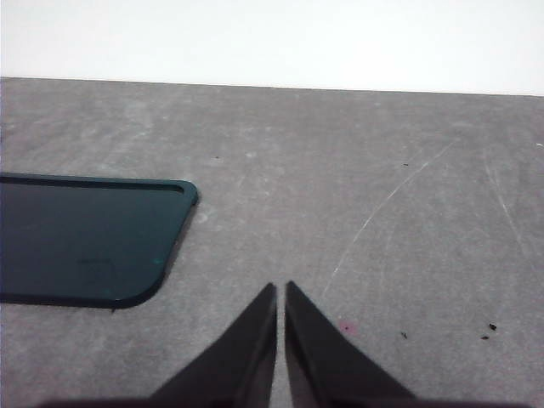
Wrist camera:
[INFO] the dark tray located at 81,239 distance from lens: 13 inches.
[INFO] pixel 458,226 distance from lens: 14 inches.
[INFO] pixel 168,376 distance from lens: 9 inches.
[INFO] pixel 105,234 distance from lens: 13 inches.
